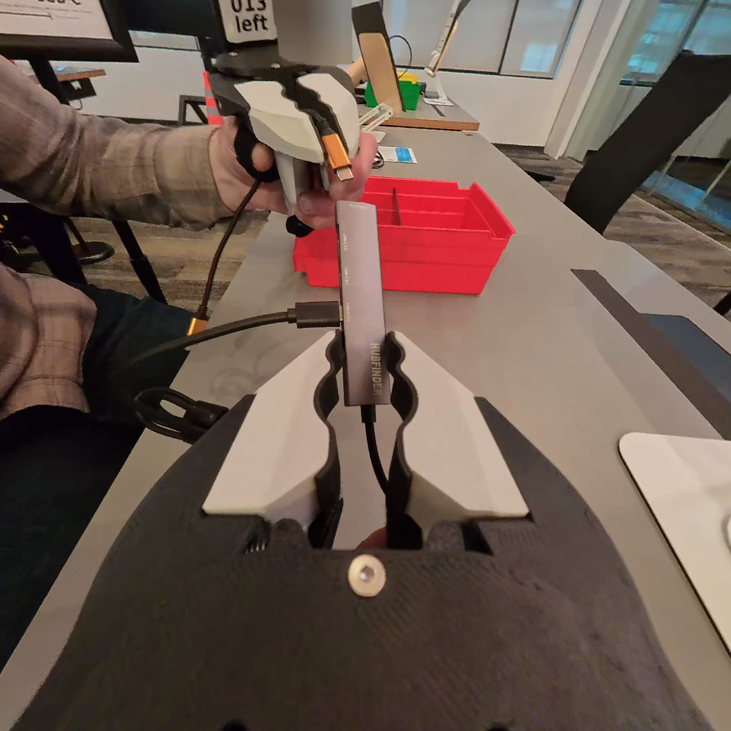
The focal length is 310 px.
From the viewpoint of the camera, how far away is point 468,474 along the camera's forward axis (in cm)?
7.1

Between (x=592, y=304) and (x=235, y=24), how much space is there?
53.5 centimetres

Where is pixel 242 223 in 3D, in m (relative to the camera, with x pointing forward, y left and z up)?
(2.144, 0.861, 0.994)

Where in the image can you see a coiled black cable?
(178, 411)

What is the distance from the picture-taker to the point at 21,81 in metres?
0.285

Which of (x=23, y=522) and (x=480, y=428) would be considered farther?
(x=23, y=522)

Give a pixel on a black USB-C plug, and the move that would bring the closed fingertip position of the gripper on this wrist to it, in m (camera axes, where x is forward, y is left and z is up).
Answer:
(316, 314), offset (-0.008, 0.023, 0.009)

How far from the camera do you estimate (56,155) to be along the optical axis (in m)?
0.310

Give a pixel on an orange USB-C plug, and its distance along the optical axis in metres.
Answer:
(336, 156), 0.166 metres

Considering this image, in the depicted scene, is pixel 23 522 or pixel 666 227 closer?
pixel 23 522

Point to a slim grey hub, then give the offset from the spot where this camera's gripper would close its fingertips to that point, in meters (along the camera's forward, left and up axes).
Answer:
[358,257], offset (0.002, 0.004, 0.039)

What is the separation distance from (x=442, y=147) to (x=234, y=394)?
1354 mm

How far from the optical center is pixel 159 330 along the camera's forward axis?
41.8cm

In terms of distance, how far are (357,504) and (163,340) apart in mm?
344

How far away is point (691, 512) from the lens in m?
0.257

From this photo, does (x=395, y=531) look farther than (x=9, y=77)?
No

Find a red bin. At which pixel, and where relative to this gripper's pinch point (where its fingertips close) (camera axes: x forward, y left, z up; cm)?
(435, 253), offset (26.6, -9.5, 13.8)

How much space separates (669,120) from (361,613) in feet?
4.470

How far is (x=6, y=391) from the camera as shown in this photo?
0.288 m

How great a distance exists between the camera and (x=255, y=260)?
515 millimetres

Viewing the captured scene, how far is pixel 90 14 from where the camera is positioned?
17.28 inches

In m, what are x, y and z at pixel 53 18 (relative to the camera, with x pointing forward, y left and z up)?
(0.422, 0.430, 0.477)
